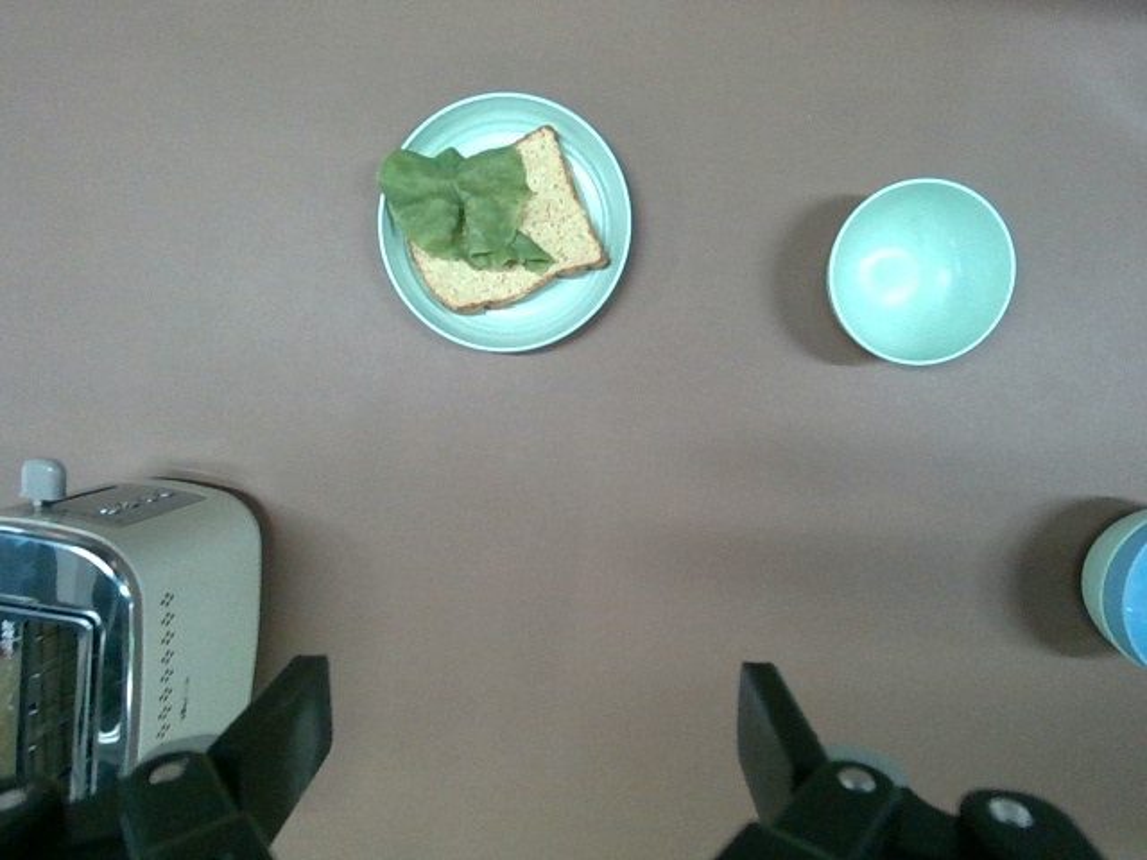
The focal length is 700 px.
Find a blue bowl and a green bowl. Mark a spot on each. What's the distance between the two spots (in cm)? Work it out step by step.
Blue bowl: pixel (1117, 556), depth ≈ 51.2 cm
Green bowl: pixel (922, 260), depth ≈ 54.4 cm
Offset in the image plane ≈ 26.2 cm
Depth offset = 54.4 - 51.2 = 3.2 cm
Total distance = sqrt(offset in the image plane^2 + depth offset^2) = sqrt(26.2^2 + 3.2^2) = 26.4 cm
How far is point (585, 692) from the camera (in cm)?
60.0
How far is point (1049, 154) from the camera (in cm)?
54.4
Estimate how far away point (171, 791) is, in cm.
10.0
